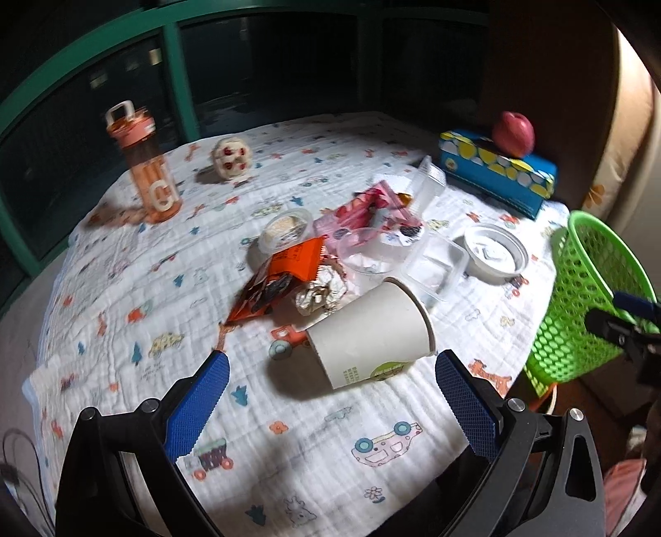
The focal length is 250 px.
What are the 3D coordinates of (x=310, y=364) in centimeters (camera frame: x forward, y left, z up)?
(21.6, 1.7, -7.3)

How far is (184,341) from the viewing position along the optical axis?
233mm

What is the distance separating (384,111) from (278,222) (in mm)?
775

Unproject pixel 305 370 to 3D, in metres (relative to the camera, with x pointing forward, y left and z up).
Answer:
(0.212, 0.021, -0.078)

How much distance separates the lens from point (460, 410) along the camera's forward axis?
8.0cm

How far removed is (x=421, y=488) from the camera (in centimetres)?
13.4

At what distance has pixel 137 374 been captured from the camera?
20.5 cm

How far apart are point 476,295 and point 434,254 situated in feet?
0.249

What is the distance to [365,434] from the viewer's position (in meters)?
0.169

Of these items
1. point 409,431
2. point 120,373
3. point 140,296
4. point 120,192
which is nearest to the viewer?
point 409,431

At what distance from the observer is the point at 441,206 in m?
0.365

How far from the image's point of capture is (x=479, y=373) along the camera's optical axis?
0.190 m

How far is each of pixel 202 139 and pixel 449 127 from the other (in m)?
0.720

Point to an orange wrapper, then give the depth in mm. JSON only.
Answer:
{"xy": [285, 272], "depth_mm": 208}

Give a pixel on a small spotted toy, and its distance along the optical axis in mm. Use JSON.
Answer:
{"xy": [231, 159], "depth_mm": 418}

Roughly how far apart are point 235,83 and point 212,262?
0.539m

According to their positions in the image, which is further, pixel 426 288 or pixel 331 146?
pixel 331 146

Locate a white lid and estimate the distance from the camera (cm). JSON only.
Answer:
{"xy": [493, 254], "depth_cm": 28.6}

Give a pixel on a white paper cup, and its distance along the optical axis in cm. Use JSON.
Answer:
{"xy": [367, 330], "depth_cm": 17.6}

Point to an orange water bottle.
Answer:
(144, 165)

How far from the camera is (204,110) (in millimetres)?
490

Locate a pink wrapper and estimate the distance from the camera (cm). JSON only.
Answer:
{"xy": [367, 206], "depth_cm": 29.5}
